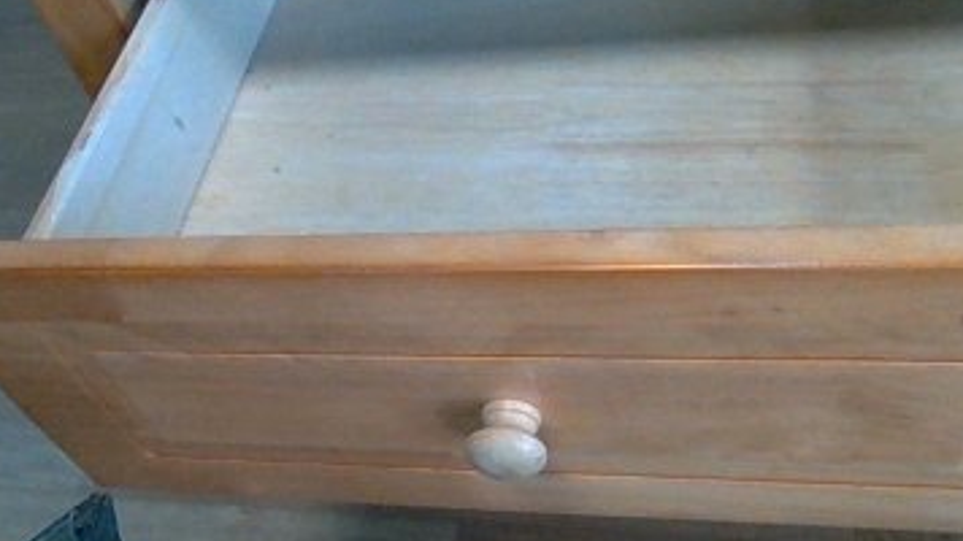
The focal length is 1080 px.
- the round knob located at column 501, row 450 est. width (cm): 2
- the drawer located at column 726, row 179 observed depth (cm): 42
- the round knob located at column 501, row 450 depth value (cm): 32
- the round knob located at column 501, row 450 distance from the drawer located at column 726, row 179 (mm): 167
